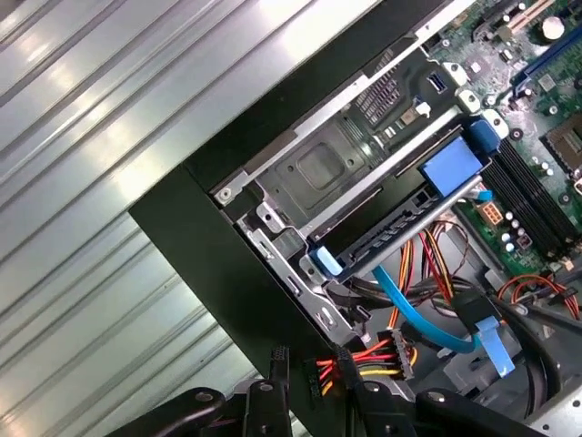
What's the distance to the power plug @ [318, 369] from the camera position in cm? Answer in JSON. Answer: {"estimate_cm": 17.1}
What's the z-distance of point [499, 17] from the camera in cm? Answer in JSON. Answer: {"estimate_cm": 32.3}
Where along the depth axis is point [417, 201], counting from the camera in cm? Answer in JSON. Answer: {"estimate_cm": 19.6}
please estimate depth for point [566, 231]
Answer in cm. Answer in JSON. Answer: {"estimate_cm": 32.5}
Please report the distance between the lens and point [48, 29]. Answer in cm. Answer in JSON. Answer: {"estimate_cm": 34.2}
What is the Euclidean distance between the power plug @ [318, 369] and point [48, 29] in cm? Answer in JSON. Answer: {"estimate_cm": 39.4}
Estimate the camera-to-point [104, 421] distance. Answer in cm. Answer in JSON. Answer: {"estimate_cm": 35.4}
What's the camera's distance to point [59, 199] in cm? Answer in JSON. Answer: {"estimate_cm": 34.9}
